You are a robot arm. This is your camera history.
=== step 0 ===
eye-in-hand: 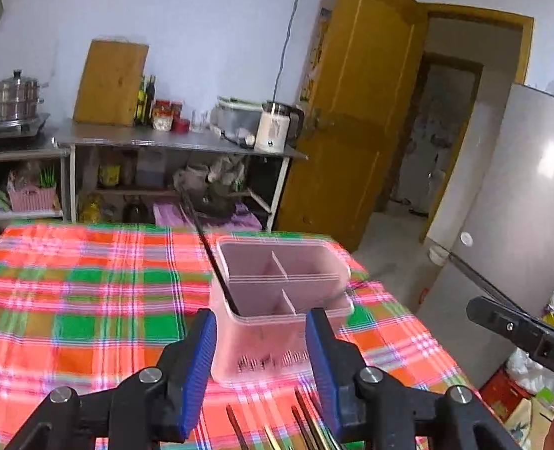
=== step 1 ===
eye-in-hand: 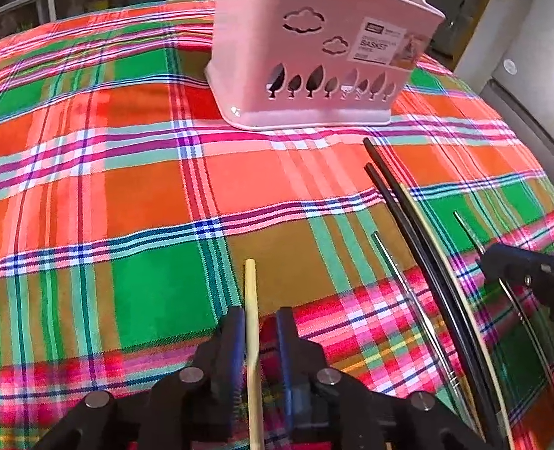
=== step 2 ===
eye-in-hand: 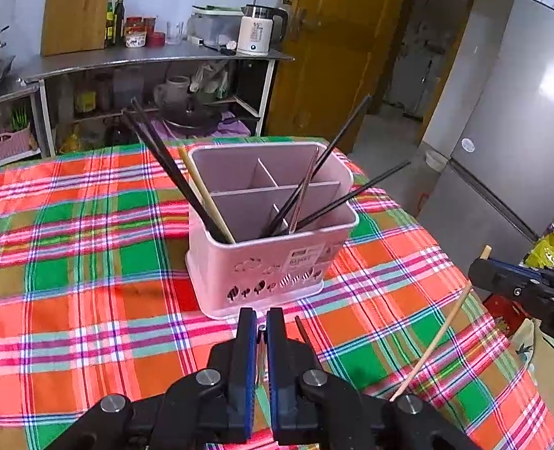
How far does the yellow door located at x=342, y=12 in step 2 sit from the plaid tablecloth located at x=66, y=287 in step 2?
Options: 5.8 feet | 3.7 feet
5.8 feet

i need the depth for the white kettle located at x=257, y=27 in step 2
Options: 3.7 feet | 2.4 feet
3.7 feet

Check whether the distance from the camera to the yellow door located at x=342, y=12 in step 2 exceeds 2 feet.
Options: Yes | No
Yes

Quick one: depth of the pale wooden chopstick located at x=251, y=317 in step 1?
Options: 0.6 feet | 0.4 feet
0.4 feet

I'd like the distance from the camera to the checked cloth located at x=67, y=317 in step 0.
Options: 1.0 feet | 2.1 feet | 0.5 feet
1.0 feet

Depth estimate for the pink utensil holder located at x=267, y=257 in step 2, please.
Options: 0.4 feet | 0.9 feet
0.9 feet

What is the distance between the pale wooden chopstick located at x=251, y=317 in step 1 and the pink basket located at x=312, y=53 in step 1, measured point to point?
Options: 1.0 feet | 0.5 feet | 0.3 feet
0.5 feet

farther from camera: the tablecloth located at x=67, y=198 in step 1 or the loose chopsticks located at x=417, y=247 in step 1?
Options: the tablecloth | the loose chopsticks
the loose chopsticks

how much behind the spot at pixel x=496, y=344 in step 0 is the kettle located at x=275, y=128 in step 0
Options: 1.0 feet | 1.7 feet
1.7 feet

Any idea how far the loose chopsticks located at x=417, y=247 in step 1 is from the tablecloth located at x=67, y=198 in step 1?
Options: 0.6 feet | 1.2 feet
0.6 feet

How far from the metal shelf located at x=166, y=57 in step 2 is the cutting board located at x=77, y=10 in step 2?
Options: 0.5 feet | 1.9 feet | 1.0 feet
1.9 feet

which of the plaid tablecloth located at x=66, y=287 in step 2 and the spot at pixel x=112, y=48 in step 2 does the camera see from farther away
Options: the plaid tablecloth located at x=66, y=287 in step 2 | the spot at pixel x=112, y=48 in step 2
the spot at pixel x=112, y=48 in step 2

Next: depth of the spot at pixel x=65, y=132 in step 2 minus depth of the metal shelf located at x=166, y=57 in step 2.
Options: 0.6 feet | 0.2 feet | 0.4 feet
0.6 feet

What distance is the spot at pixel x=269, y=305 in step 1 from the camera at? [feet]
0.4 feet.

